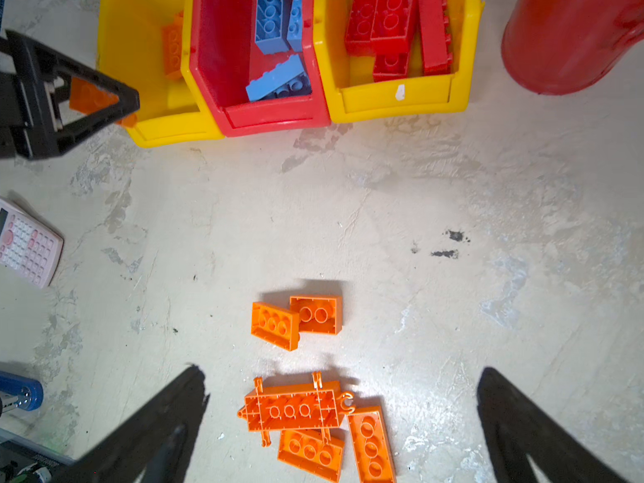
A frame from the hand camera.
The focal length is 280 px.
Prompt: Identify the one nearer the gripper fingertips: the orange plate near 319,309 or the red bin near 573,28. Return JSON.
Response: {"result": "orange plate"}

